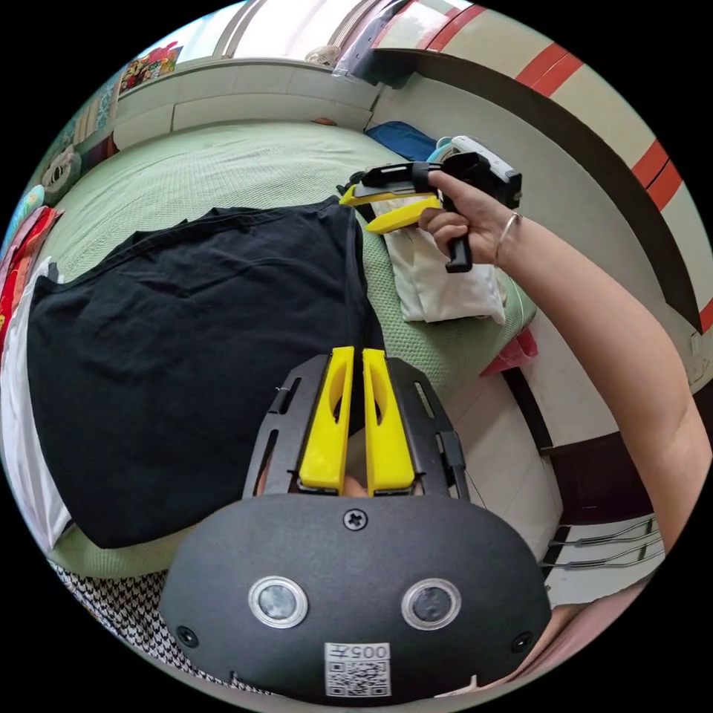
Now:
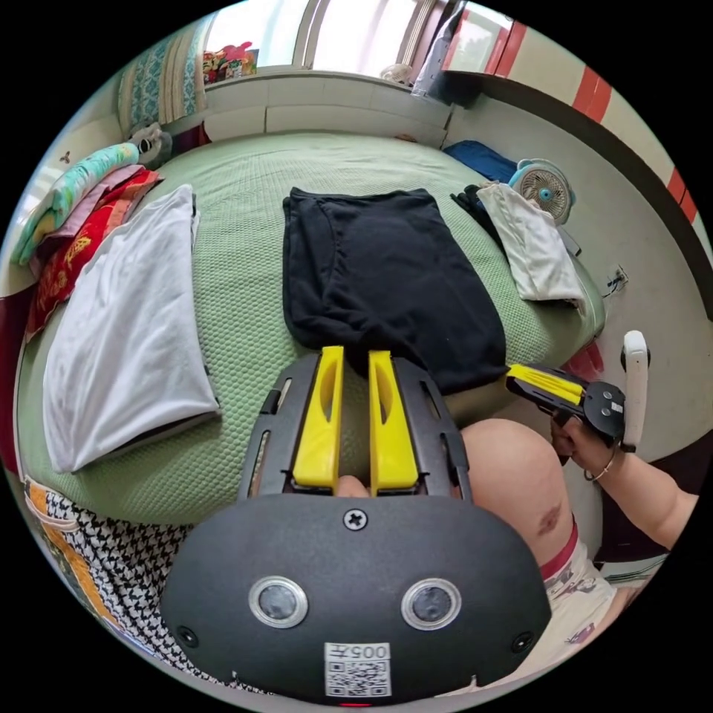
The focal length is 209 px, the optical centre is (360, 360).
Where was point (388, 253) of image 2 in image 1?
[208, 299]
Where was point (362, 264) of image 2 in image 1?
[175, 325]
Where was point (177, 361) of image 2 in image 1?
out of view
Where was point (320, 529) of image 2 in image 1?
on the gripper
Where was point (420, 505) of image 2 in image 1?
on the gripper
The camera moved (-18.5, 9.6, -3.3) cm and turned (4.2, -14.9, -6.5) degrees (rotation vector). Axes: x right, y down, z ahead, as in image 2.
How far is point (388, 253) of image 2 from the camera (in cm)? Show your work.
Same point in image 1: (208, 299)
Lens distortion: too large to triangulate
Depth ≈ 33.2 cm
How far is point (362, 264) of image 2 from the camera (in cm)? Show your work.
Same point in image 1: (175, 325)
Lens distortion: too large to triangulate
Depth ≈ 30.8 cm
